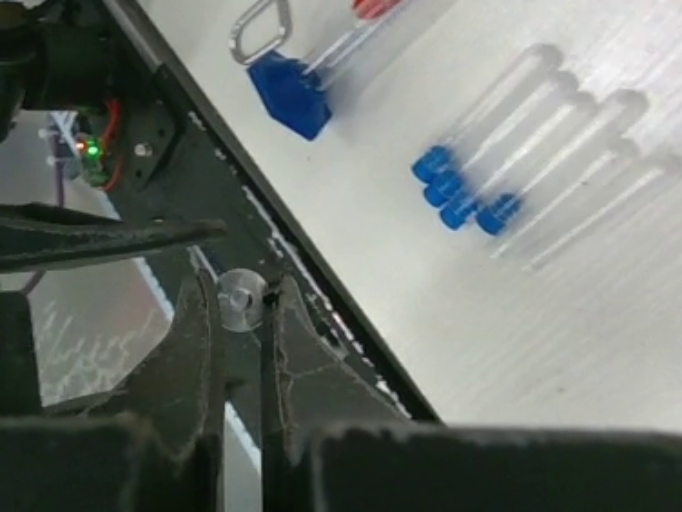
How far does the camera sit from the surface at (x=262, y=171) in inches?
17.1 inches
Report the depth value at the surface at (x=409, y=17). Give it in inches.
13.9 inches
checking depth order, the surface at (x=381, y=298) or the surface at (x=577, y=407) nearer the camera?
the surface at (x=577, y=407)
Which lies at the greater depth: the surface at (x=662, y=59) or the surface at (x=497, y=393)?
the surface at (x=497, y=393)
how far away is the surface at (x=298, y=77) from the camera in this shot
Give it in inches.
14.3 inches
